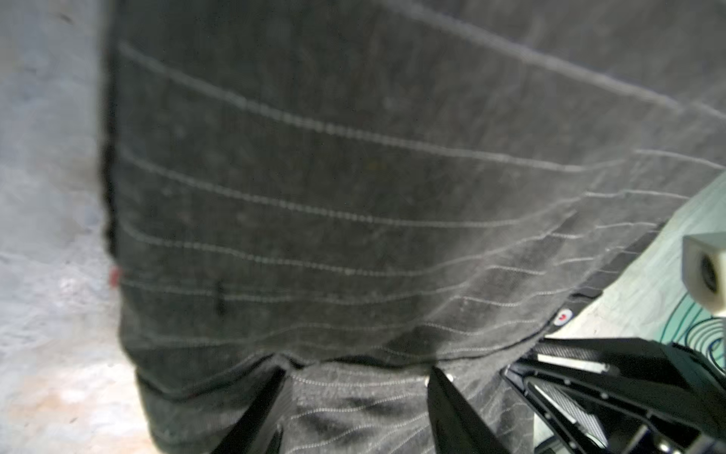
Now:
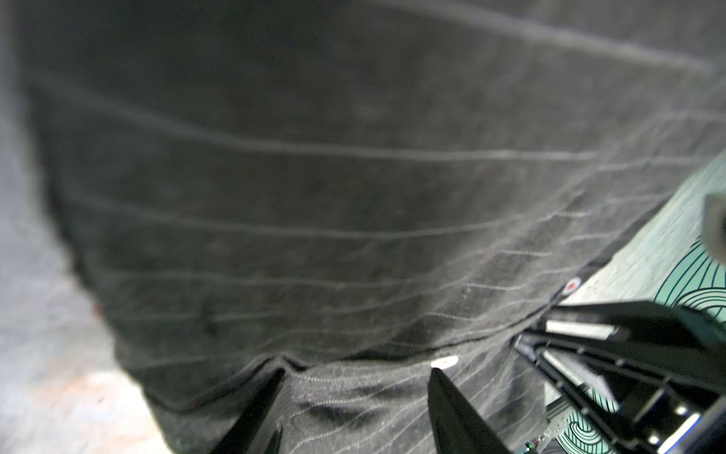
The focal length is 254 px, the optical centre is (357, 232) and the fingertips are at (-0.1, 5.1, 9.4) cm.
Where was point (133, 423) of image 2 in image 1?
[105, 443]
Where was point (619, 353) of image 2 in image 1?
[603, 385]
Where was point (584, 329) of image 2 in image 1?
[574, 363]
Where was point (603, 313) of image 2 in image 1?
[593, 350]
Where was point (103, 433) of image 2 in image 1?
[75, 451]
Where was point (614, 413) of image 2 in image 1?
[602, 448]
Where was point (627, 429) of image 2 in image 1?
out of view
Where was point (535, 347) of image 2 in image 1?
[524, 377]
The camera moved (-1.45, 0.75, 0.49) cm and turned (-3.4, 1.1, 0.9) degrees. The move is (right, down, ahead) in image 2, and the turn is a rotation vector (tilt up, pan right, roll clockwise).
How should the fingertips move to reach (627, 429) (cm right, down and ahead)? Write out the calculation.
In image 1: out of view, so can't triangulate
Depth ~ 13.7 cm
Right of the camera ~ 14.6 cm
Down from the camera ~ 9.9 cm
Offset = (right, down, depth) - fingertips = (14.6, 9.9, 13.7) - (-0.1, 5.1, 9.4) = (14.7, 4.8, 4.3) cm
Between the fingers? no
